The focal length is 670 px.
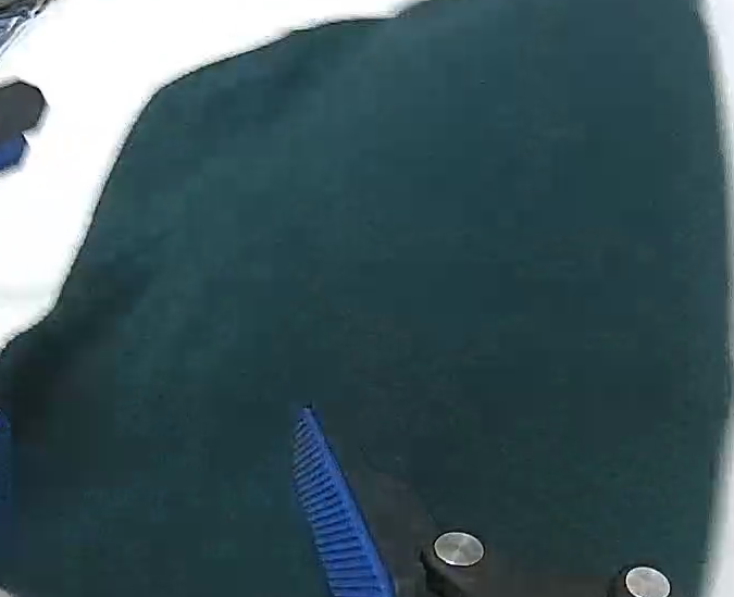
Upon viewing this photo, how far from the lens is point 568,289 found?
172mm

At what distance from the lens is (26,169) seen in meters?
0.436

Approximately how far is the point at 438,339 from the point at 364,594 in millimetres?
105

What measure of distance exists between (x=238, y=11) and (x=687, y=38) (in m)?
0.295

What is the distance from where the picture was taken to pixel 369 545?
0.277ft

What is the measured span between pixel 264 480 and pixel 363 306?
0.058 metres

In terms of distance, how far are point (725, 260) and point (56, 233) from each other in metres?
0.338

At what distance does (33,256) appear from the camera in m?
0.356

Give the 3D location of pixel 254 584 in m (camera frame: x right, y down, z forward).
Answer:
(-0.027, 0.079, 0.174)

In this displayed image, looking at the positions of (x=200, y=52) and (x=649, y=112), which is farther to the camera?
(x=200, y=52)

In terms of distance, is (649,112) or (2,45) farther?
(2,45)

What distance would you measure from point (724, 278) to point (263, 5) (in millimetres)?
329

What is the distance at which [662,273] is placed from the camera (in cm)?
16.3

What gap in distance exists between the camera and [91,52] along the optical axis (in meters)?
0.499

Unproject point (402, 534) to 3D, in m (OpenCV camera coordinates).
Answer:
(0.006, 0.031, 0.086)

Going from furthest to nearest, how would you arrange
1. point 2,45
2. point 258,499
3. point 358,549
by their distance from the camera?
point 2,45, point 258,499, point 358,549

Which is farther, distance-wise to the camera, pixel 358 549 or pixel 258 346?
pixel 258 346

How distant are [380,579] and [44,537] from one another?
18.7cm

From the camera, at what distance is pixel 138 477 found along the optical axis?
0.686 ft

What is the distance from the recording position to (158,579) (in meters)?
0.188

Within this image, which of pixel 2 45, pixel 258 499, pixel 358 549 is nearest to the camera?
pixel 358 549

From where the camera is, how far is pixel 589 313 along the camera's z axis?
0.540 ft

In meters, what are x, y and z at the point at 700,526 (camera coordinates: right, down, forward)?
(0.076, 0.049, 0.129)
